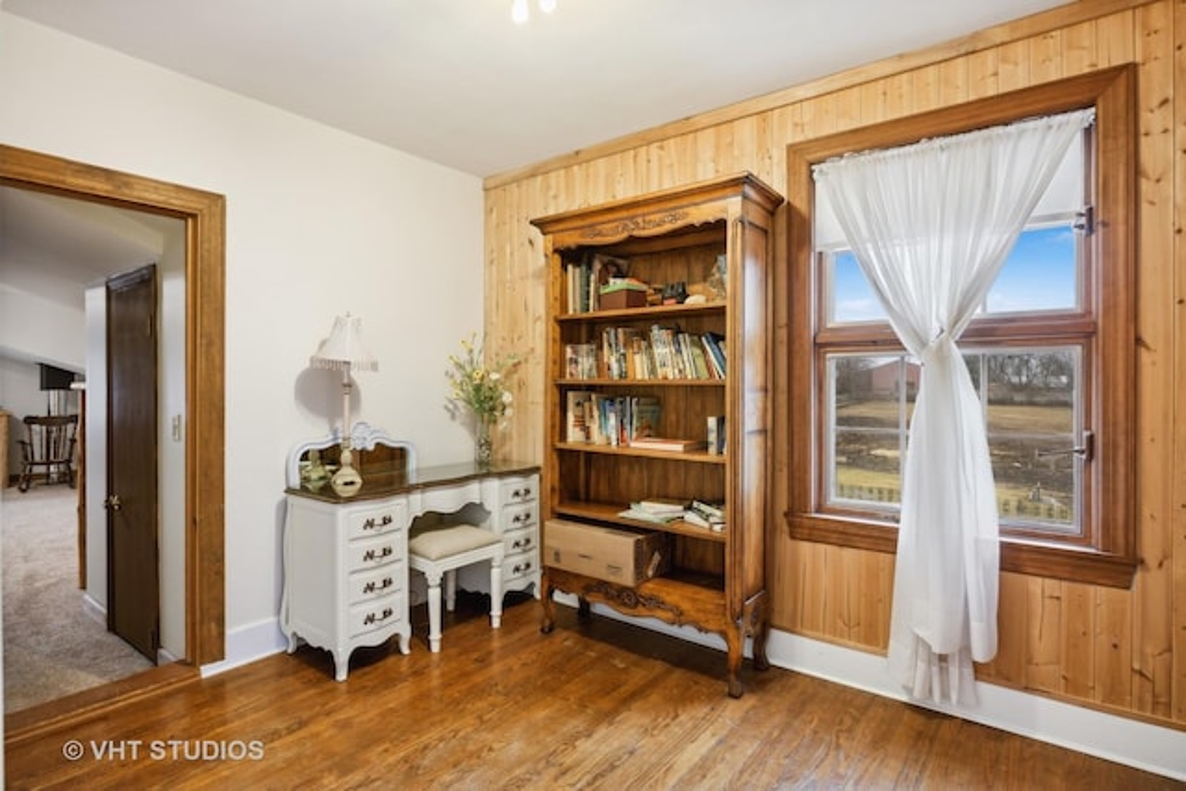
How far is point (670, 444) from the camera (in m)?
2.949
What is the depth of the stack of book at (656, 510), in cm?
292.2
